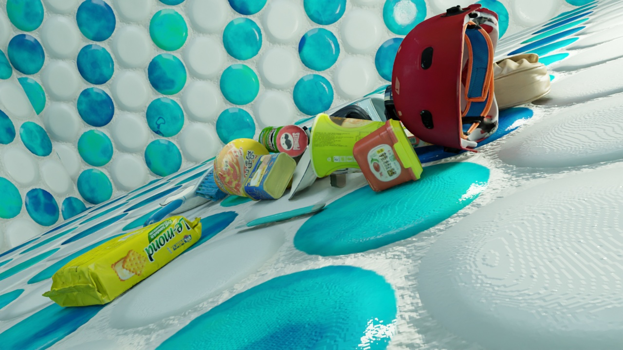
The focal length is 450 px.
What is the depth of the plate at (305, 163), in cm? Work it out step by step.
Endpoints: (315, 116), (292, 197)
Real span ≈ 16.6 cm
Span in the image = √((315 - 292)² + (197 - 116)²) = 84 px
Distance = focal length × real span / span in the image = 450 × 16.6 / 84 = 88.9 cm
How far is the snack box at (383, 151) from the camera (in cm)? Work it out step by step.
Endpoints: (385, 121), (416, 180)
Real span ≈ 9.8 cm
Span in the image = √((416 - 385)² + (180 - 121)²) = 67 px
Distance = focal length × real span / span in the image = 450 × 9.8 / 67 = 65.8 cm
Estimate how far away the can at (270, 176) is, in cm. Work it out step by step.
Endpoints: (284, 152), (256, 200)
Real span ≈ 11.6 cm
Span in the image = √((284 - 256)² + (200 - 152)²) = 56 px
Distance = focal length × real span / span in the image = 450 × 11.6 / 56 = 93.2 cm
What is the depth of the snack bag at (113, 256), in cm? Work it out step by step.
Endpoints: (52, 300), (200, 220)
Real span ≈ 29.7 cm
Span in the image = √((200 - 52)² + (300 - 220)²) = 168 px
Distance = focal length × real span / span in the image = 450 × 29.7 / 168 = 79.6 cm
